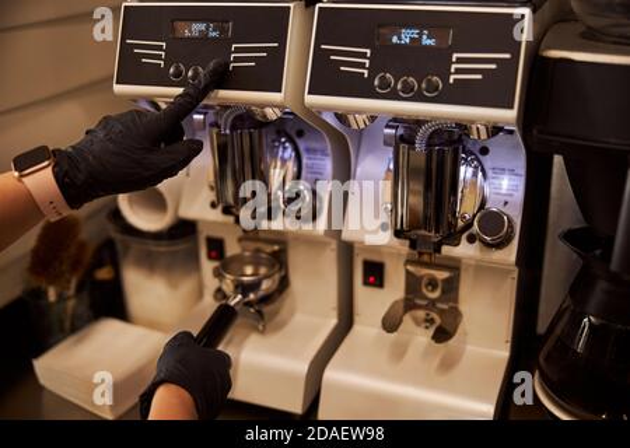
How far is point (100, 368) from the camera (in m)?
1.187
